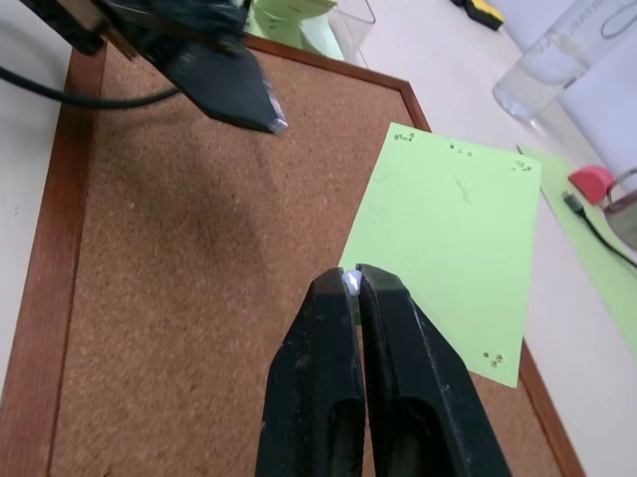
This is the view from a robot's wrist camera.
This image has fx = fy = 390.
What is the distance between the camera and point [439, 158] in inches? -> About 5.6 inches
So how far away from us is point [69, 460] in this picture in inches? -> About 5.3 inches
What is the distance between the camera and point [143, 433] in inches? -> About 5.9 inches
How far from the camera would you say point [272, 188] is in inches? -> About 9.5 inches
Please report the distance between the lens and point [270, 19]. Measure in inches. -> About 13.3 inches
